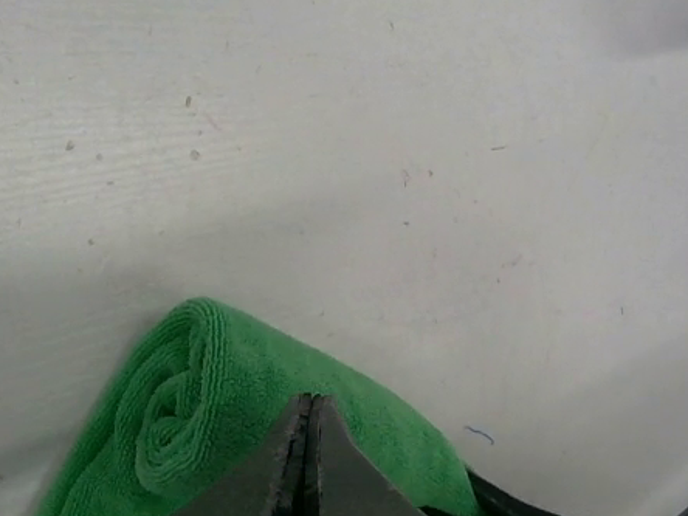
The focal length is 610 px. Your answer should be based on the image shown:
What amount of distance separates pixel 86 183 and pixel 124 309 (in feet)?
0.141

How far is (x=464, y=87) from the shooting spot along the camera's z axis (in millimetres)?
293

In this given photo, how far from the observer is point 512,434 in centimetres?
31.4

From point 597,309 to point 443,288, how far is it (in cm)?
12.5

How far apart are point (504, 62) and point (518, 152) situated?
0.045m

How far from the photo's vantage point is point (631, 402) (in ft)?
1.234

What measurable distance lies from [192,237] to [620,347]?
27.7 centimetres

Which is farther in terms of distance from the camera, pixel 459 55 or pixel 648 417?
pixel 648 417

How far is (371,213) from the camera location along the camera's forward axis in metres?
0.263

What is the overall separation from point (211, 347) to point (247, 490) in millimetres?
94

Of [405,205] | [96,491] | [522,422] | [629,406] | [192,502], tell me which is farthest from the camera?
[629,406]

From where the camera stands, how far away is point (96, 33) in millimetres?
202

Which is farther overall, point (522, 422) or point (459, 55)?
point (522, 422)

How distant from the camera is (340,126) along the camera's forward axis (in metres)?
0.254

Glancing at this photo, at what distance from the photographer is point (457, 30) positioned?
0.291 m

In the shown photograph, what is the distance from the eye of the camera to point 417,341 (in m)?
0.277

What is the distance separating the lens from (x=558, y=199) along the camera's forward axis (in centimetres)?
33.3

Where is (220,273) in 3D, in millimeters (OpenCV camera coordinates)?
(-46, 6, 224)

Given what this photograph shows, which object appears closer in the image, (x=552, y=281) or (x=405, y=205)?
(x=405, y=205)

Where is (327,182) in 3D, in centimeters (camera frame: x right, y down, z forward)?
(-0.7, -3.1, 25.0)

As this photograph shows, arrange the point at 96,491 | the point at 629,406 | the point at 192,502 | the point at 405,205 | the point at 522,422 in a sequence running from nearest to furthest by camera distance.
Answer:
the point at 192,502
the point at 96,491
the point at 405,205
the point at 522,422
the point at 629,406

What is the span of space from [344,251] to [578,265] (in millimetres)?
160

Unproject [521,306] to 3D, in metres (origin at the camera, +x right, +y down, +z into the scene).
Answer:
(0.093, 0.026, 0.316)
